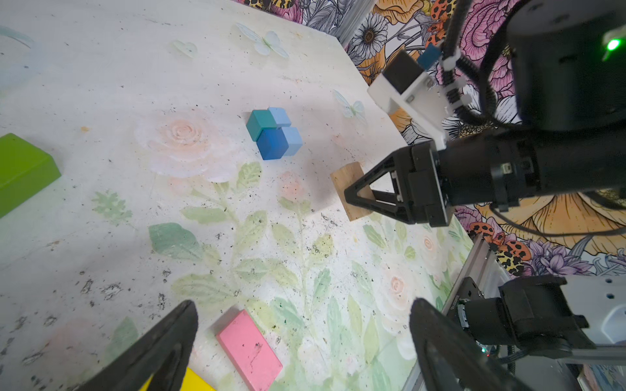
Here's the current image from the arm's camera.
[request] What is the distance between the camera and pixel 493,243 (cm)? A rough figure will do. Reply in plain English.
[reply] Pixel 493,243 is at a depth of 60 centimeters.
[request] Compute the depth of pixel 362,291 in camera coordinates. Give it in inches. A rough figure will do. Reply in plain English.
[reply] Seen from the camera, pixel 362,291 lies at a depth of 12 inches.
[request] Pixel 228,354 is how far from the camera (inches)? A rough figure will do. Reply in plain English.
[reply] Pixel 228,354 has a depth from the camera of 7 inches.
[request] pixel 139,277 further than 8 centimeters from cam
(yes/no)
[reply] yes
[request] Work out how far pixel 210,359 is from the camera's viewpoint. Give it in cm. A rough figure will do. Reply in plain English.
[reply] The estimated depth of pixel 210,359 from the camera is 19 centimeters.
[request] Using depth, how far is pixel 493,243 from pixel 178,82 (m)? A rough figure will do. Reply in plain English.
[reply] Measured in 3D, the distance from pixel 493,243 to pixel 178,82 is 0.80 meters.
